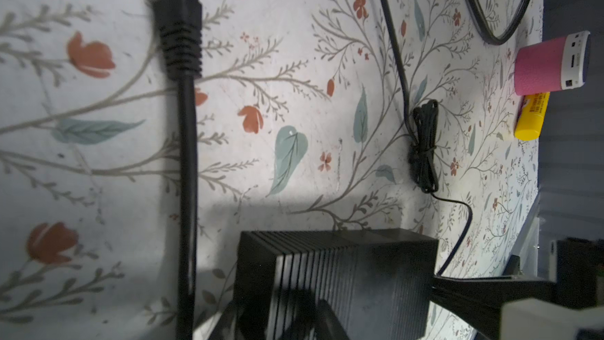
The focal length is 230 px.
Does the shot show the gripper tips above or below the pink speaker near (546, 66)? Below
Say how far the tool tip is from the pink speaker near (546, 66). Roughly 17.2 in
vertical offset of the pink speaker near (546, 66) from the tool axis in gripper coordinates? Up by 3.2 in
